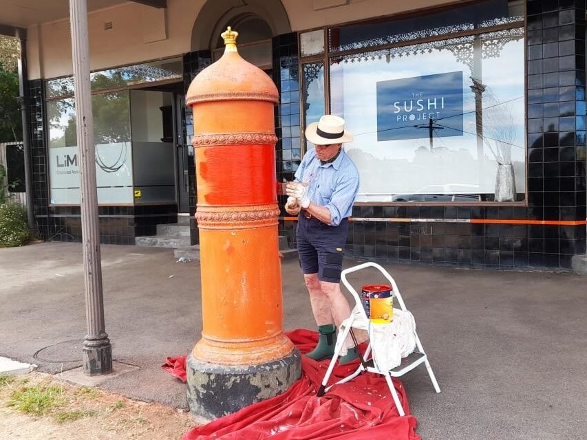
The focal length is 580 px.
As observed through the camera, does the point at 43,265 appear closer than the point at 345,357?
No

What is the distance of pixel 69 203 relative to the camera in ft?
39.8

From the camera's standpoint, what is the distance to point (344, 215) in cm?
406

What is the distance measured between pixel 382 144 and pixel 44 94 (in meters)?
7.82

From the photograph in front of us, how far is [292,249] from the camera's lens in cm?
907

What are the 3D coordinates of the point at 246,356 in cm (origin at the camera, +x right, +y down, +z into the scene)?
(-29, 84, 351)

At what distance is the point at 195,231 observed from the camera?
9.94 m

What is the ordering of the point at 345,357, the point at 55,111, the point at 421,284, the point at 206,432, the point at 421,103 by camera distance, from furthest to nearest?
the point at 55,111 → the point at 421,103 → the point at 421,284 → the point at 345,357 → the point at 206,432

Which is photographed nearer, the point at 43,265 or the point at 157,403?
the point at 157,403

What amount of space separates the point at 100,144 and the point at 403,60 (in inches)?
253

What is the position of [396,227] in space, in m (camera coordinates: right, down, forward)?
(1.47, 0.10, 8.34)

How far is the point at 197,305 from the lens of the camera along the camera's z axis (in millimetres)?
6287

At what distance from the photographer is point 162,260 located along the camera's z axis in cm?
933

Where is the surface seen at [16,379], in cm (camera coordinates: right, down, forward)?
(-204, 118, 417)

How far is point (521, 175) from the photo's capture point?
25.1ft

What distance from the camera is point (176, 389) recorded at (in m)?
3.90

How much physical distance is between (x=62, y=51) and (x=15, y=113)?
288 cm

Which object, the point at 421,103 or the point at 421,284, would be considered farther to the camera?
the point at 421,103

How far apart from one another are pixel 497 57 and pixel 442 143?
1.32 metres

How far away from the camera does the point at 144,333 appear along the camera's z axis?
531cm

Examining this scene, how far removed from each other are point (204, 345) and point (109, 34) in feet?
30.4

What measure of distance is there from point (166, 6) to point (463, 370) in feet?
28.1

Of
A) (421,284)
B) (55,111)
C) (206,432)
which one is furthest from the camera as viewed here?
(55,111)
